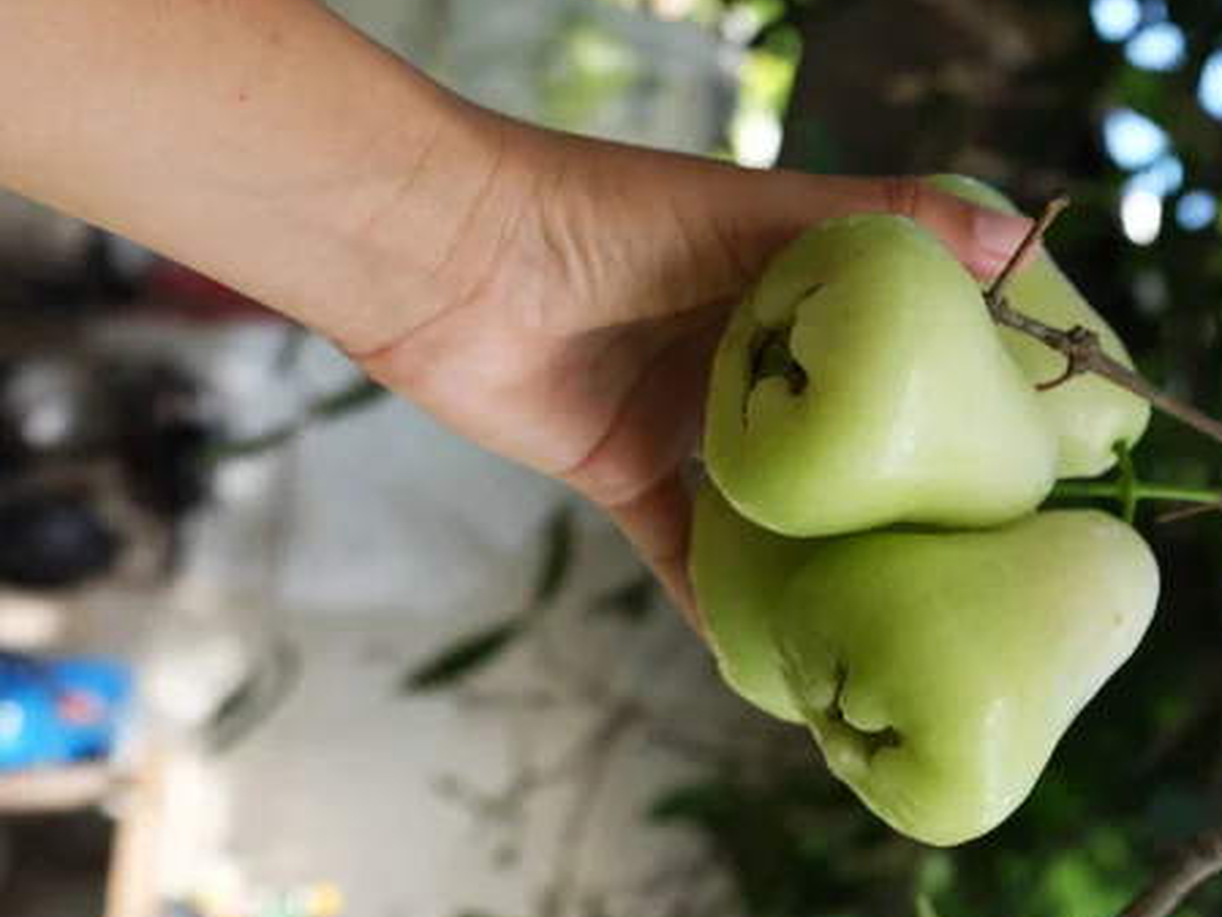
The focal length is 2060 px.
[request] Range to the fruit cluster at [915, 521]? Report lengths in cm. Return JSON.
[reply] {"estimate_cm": 38.3}
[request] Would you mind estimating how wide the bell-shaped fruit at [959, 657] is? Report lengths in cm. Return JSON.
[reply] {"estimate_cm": 6.9}
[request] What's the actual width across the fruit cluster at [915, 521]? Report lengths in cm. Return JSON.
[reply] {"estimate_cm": 8.4}
